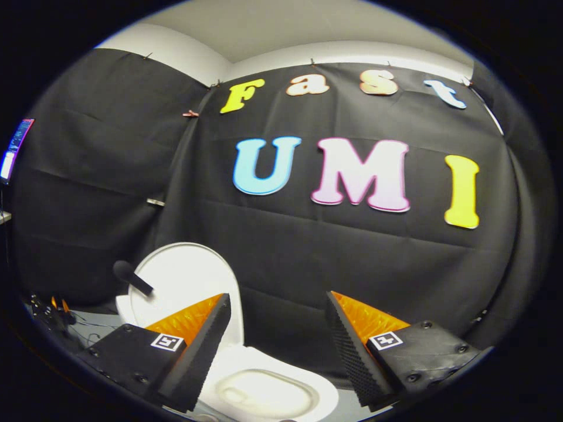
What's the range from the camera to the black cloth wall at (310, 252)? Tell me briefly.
67.0 centimeters.
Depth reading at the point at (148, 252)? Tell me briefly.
It's roughly 99.0 centimeters from the lens.
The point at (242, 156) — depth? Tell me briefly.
It's about 91.5 centimeters away.
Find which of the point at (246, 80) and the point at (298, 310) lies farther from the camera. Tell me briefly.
The point at (246, 80), it's more distant.
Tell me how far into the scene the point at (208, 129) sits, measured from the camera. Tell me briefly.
About 112.2 centimeters.
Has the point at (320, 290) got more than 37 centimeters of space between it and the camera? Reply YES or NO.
YES.
